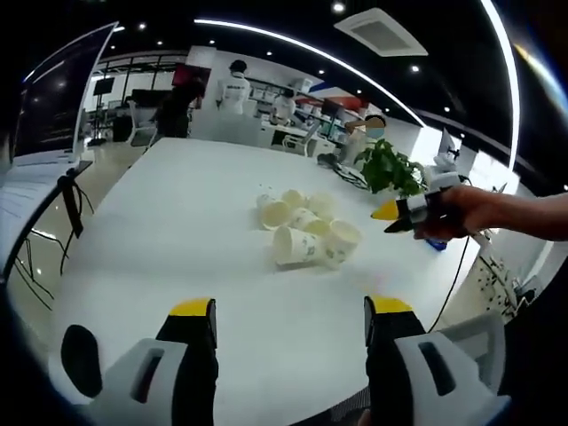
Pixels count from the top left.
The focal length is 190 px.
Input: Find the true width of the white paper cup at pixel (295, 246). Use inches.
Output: 2.3 in
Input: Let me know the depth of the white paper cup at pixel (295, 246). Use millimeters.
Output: 316 mm
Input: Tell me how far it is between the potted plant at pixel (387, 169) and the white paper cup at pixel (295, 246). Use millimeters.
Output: 628 mm
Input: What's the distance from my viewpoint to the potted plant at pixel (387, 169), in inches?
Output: 28.3 in
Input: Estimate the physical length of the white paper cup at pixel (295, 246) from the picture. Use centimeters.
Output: 9.5 cm
